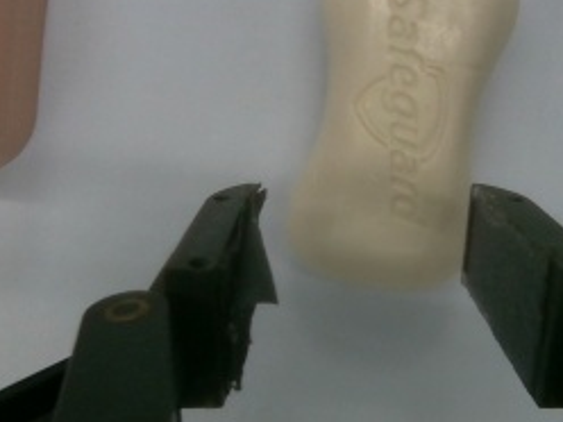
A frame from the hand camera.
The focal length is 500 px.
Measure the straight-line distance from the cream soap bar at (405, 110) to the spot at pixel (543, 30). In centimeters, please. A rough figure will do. About 5 centimeters, straight-line.
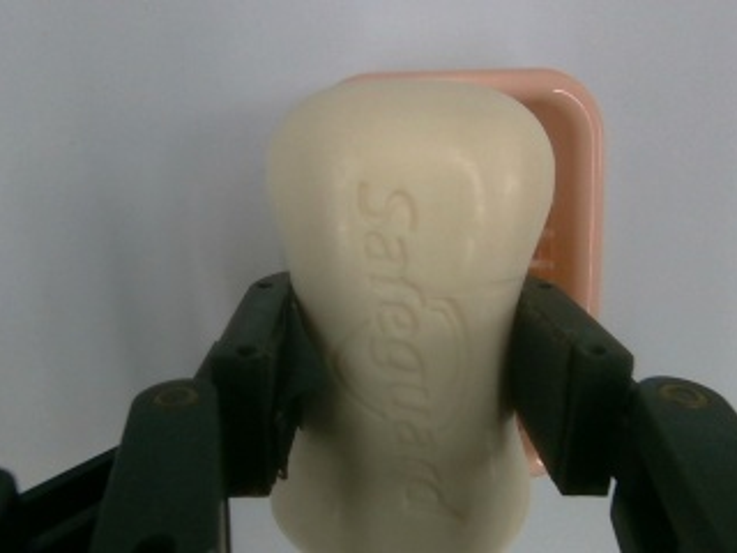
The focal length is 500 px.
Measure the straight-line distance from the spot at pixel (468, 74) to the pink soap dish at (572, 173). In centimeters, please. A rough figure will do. About 4 centimeters, straight-line.
